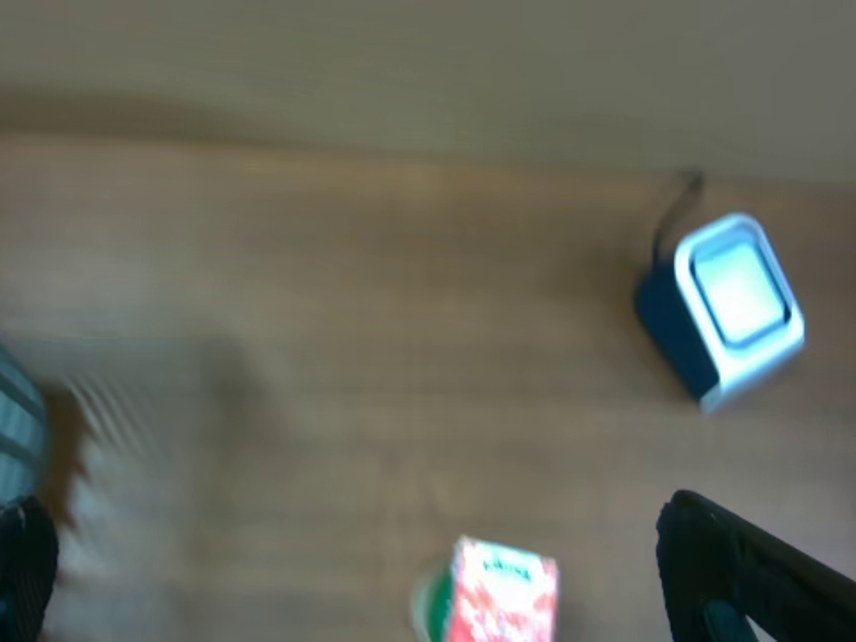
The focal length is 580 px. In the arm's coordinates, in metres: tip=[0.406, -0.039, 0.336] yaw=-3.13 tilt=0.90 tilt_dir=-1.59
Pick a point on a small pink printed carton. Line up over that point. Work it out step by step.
Small pink printed carton: at (505, 594)
Spot straight below the gripper: (331, 578)
Gap right in the picture ≈ 0.092 m
Gap up in the picture ≈ -0.010 m
Picture right, in the arm's axes = (cos(yaw), sin(yaw)) = (cos(-3.13), sin(-3.13)) = (-1.000, -0.012)
Picture up, in the arm's axes = (-sin(yaw), cos(yaw)) = (0.012, -1.000)
Move = gap right * picture right + gap up * picture up = 0.092 * (-1.000, -0.012) + (-0.010) * (0.012, -1.000) = (-0.092, 0.009) m
Goal = tip + move = (0.406, -0.039) + (-0.092, 0.009) = (0.314, -0.030) m
Distance to move = sqrt((-0.092)^2 + 0.009^2) = 0.092 m
Lined up to begin with (within 0.02 m)? 0.092 >= 0.02, so no
